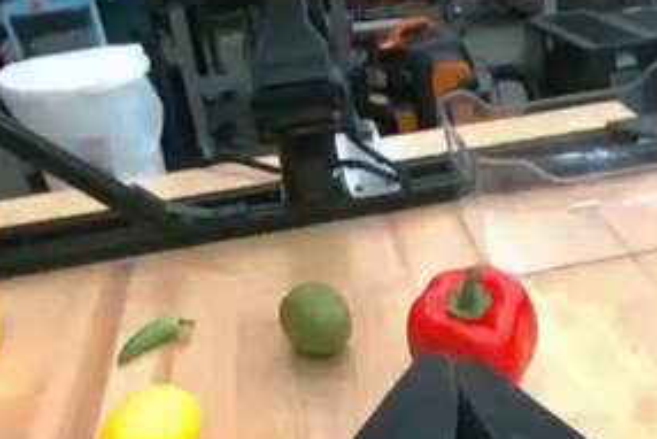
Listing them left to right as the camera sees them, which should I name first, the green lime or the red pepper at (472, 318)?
The green lime
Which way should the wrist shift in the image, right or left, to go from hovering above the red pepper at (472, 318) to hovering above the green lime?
Left
